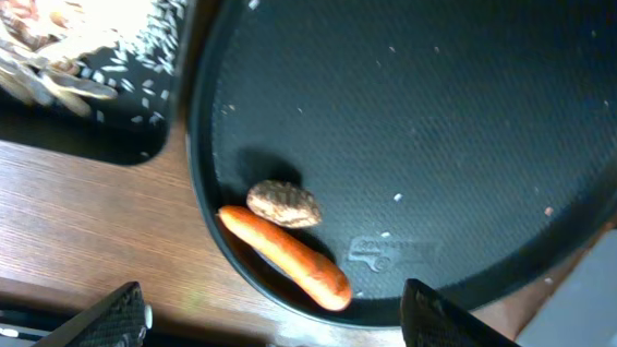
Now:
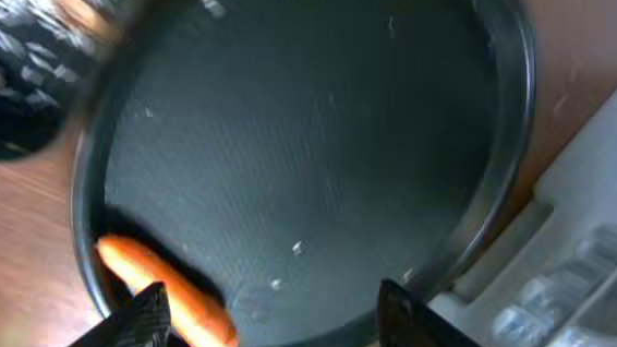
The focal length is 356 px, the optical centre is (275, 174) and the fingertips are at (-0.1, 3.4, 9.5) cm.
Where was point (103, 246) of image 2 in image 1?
[222, 214]
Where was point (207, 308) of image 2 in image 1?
[315, 262]
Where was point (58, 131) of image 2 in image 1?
[167, 136]
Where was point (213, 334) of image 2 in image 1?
[324, 284]
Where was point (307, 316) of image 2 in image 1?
[434, 265]
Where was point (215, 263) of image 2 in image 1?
[323, 222]
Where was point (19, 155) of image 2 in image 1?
[148, 158]
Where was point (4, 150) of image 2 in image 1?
[139, 156]
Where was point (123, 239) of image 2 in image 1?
[236, 208]
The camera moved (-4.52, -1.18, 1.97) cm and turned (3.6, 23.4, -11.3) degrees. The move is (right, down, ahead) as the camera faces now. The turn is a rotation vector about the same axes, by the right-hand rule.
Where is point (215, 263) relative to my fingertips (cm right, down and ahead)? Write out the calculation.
Match in image 1: (323, 222)
Lens distortion: small
Without the rotation = (323, 222) rotated by (-3.6, -23.4, 11.3) degrees = (162, 241)
Parallax in x = 162 − 215 = -53 px
Pixels from centre = 162 − 275 = -113 px
Depth = (focal length × move right − pixels from centre × move ahead) / parallax = (356 × (-4.52) − (-113) × 1.97) / (-53) = (-1609.12 − (-222.61)) / (-53) = -1386.51 / (-53) = 26.2 cm
Right of the camera = (x − centre x) × depth / focal length = (215 − 275) × 26.2 / 356 = -4.4 cm
Down from the camera = (y − centre y) × depth / focal length = (263 − 174) × 26.2 / 356 = 6.5 cm
From the fingertips = (right, down, depth) − fingertips = (-4.4, 6.5, 26.2) − (-0.1, 3.4, 9.5) = (-4.3, 3.1, 16.7) cm
Between the fingers? no
